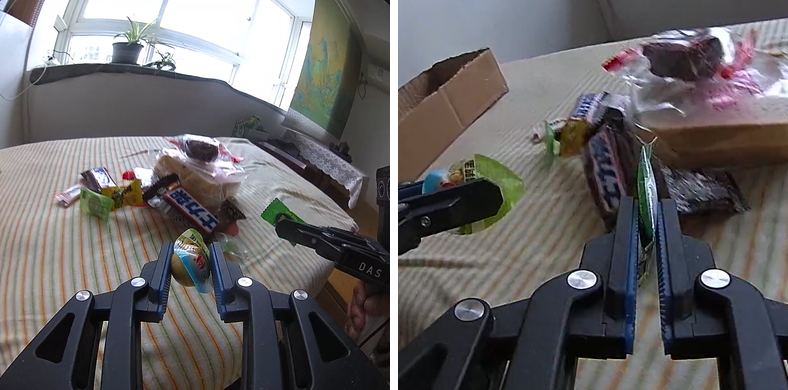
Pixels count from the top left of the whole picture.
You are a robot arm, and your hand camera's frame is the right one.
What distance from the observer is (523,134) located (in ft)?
1.143

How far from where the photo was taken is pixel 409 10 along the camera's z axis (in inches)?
18.75

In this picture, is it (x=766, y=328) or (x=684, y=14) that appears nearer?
(x=766, y=328)

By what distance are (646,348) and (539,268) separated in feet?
0.269

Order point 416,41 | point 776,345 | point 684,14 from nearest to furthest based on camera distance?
point 776,345 → point 416,41 → point 684,14

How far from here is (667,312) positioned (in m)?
0.078

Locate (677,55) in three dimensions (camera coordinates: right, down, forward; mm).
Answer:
(46, -76, 182)

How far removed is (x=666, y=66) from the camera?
0.192m

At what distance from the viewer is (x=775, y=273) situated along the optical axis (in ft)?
0.470

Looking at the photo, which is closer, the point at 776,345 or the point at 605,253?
the point at 776,345

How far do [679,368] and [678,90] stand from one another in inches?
5.55

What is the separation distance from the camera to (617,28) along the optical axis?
901 millimetres

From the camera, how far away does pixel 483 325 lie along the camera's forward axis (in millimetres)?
73

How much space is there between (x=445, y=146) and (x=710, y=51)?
31.8 centimetres

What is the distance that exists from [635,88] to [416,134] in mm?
263

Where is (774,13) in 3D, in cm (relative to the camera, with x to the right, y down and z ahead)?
(40.1, -39.1, 65.1)

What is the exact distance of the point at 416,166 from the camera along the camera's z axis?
35.9 cm
